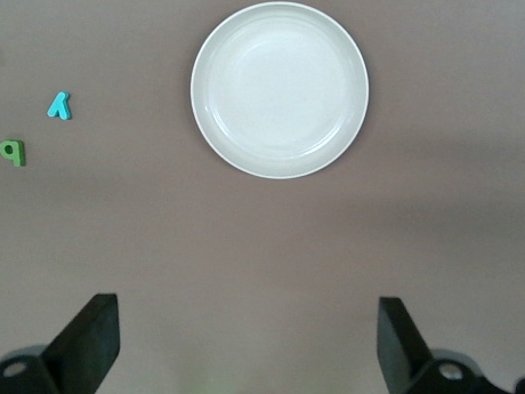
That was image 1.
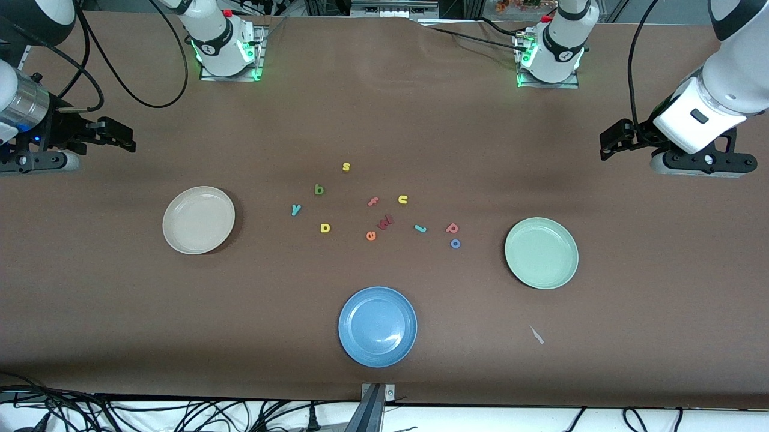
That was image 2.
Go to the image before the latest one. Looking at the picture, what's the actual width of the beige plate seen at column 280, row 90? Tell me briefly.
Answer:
In reality, the beige plate seen at column 280, row 90 is 199 millimetres wide.
